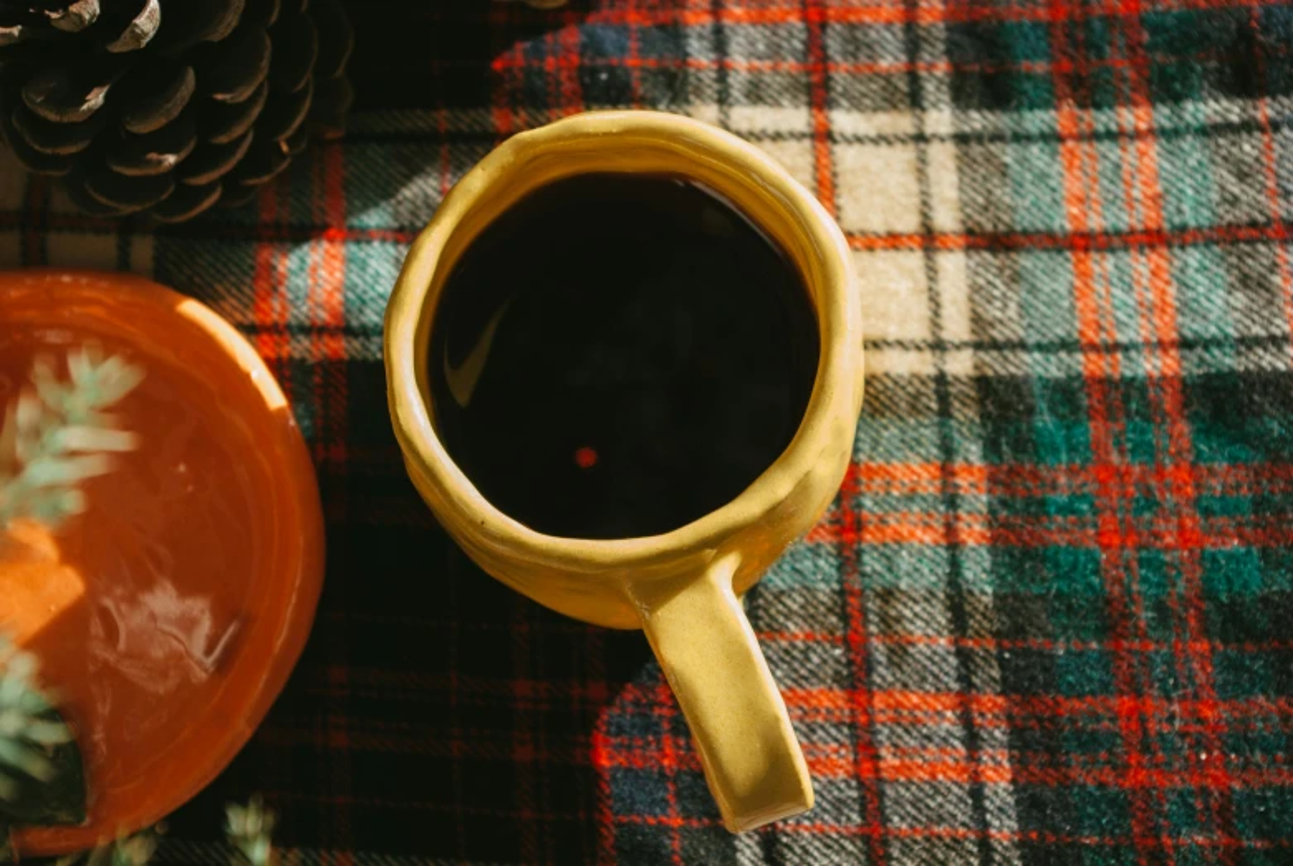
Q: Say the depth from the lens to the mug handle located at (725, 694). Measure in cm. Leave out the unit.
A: 31
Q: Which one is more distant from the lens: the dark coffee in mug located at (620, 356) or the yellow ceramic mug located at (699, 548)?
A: dark coffee in mug
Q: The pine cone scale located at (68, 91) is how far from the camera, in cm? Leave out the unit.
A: 36
